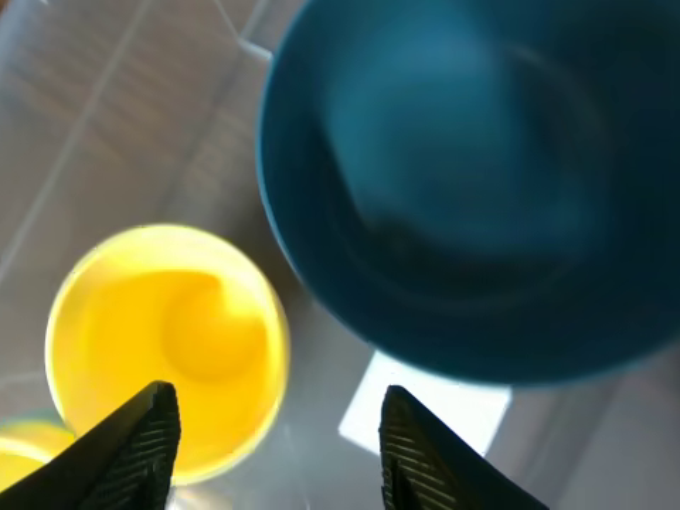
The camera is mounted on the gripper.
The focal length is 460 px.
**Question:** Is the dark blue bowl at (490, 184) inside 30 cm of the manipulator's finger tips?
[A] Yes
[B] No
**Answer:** [A]

